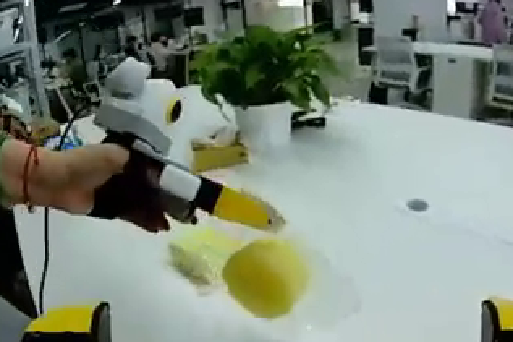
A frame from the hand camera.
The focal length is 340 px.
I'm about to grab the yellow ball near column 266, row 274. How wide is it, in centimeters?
6.9cm or so.

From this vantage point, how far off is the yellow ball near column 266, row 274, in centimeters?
I'd estimate 28.3cm.

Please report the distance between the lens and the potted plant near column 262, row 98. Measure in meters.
Looks like 0.817m.

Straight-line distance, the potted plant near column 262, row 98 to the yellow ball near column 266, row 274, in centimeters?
About 58.9cm apart.

